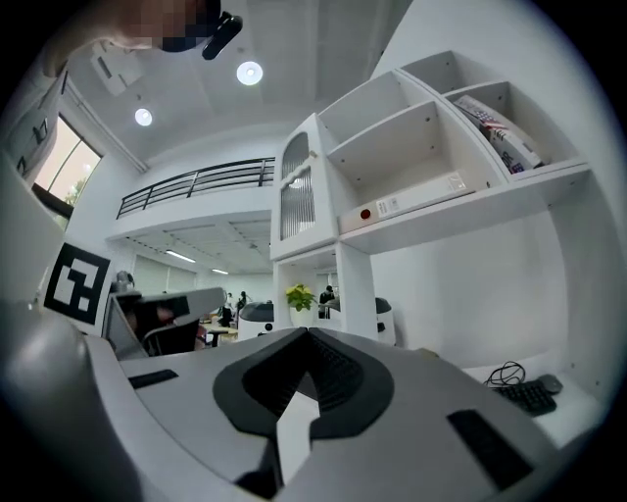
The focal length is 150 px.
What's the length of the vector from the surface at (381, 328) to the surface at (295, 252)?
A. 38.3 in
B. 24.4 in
A
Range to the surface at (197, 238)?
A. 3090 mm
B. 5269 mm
A
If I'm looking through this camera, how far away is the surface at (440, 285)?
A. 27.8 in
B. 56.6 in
A
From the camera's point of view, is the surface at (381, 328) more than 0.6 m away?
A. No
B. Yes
B
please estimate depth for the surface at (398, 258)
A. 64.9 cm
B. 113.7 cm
B
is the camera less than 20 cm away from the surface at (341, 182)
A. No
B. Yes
A
